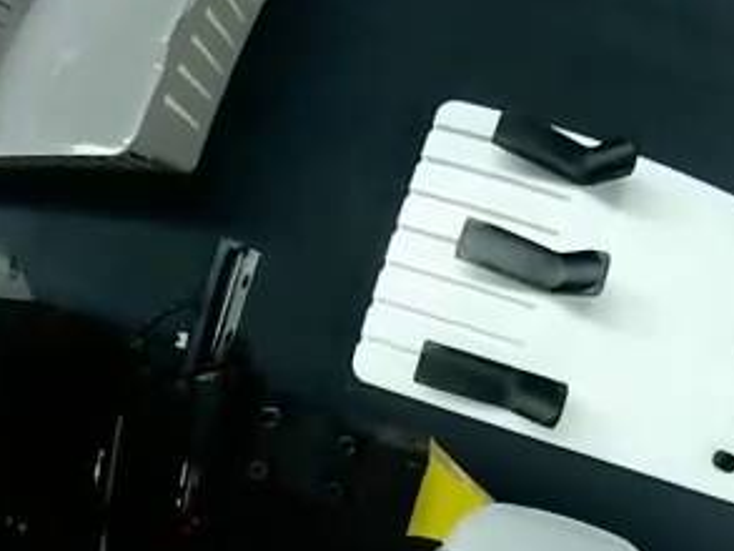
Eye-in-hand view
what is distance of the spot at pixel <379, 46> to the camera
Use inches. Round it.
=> Roughly 12 in.
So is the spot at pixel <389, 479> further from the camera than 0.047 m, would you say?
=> Yep.
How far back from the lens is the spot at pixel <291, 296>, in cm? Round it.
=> Roughly 29 cm.
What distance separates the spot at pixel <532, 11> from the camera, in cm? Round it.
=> Roughly 29 cm.
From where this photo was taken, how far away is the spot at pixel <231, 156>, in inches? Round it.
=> Roughly 13 in.
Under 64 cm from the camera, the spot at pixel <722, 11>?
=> Yep.
